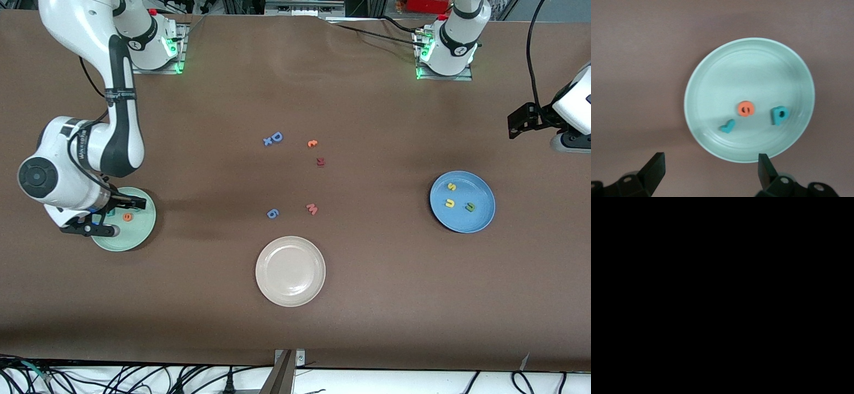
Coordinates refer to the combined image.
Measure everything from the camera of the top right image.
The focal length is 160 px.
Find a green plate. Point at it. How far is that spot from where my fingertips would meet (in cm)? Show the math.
Where the fingertips would meet: pixel (713, 157), depth ≈ 16.4 cm
Green plate: pixel (755, 66), depth ≈ 24.4 cm
Forward = object depth - fingertip depth = 24.4 - 16.4 = 8.0 cm
Right of the fingertips ≈ 6.0 cm
Down from the fingertips ≈ -11.0 cm
Straight-line distance = sqrt(forward^2 + right^2 + down^2) = sqrt(8.0^2 + 6.0^2 + (-11.0)^2) = 14.9 cm
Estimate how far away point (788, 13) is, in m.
0.231
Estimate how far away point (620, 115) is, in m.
0.255
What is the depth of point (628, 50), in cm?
23.0
